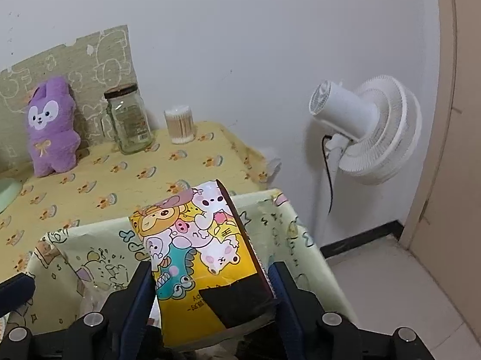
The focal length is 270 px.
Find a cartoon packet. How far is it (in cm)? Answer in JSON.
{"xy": [214, 294], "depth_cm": 9.6}
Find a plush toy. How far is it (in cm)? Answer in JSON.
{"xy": [52, 144], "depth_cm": 49.3}
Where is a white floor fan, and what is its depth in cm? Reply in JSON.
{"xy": [372, 125], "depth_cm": 51.7}
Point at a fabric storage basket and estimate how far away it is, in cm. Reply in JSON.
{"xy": [102, 253], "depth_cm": 19.4}
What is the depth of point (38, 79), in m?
0.50
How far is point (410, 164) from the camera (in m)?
0.88
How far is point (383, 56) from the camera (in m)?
0.61
